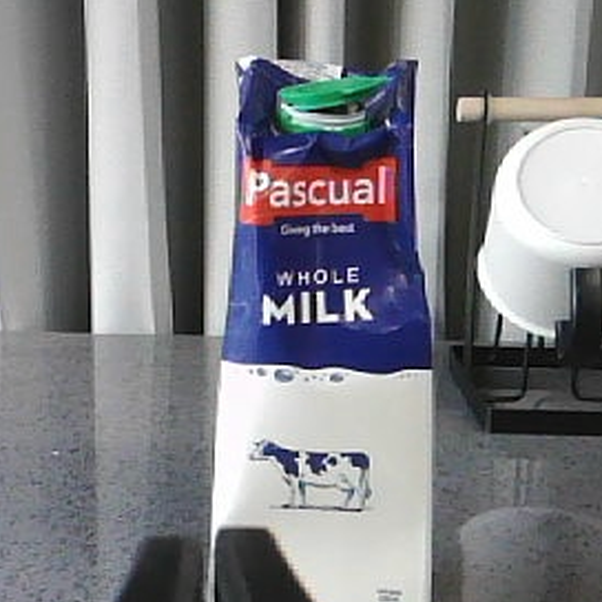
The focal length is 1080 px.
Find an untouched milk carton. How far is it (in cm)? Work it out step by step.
Location: (324, 441)
Opposite edges: (222, 361), (430, 364)
Apparent size = sqrt((430 - 222)^2 + (364 - 361)^2) = 208 px
Real size ≈ 6.6 cm
Depth = focal length * real size / apparent size = 1080 * 6.6 / 208 = 34.3 cm
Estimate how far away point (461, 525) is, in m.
0.49
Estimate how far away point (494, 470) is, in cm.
54.8
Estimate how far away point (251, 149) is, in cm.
33.5
